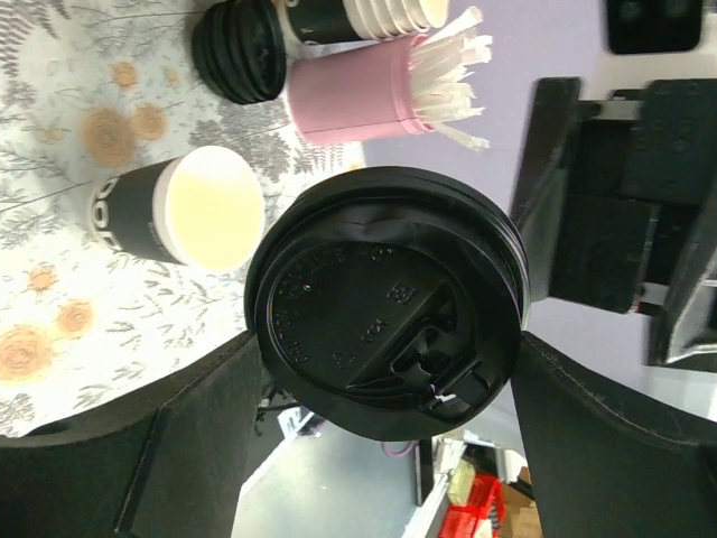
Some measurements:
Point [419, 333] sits 5.3 inches from the camera.
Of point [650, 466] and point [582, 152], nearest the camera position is point [650, 466].
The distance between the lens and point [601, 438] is 3.1 inches.
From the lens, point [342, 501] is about 26.9 inches away.
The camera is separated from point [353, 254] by 5.1 inches.
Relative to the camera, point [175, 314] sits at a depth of 17.6 inches.
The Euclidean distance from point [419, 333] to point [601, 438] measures 2.4 inches.
